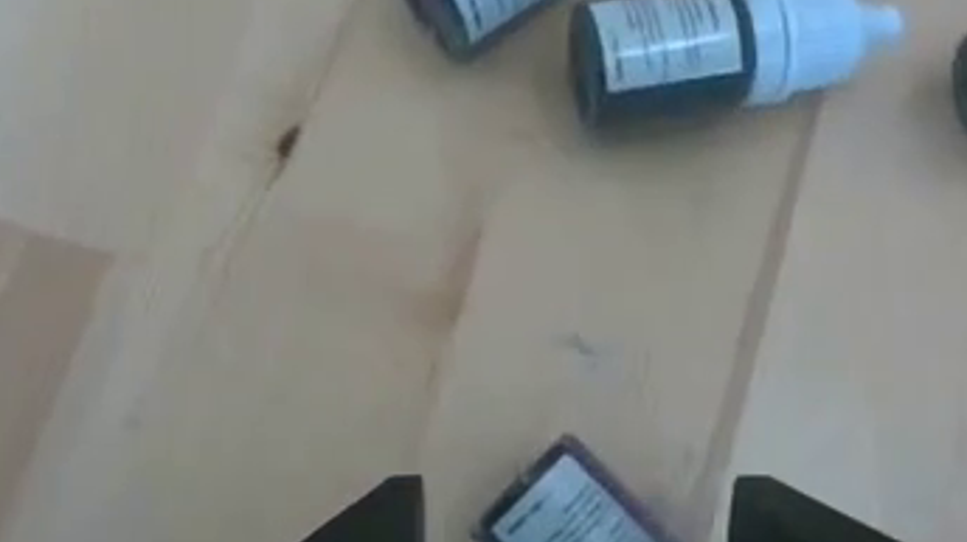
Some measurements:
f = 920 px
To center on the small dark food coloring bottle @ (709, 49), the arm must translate right.
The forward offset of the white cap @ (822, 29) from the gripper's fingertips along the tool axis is 4.1 cm.
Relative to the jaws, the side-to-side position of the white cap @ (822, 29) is 3.6 cm to the right.
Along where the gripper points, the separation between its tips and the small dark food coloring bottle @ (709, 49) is 3.7 cm.
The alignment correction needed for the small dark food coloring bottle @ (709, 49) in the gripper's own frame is 2.0 cm to the right and 5.1 cm up.
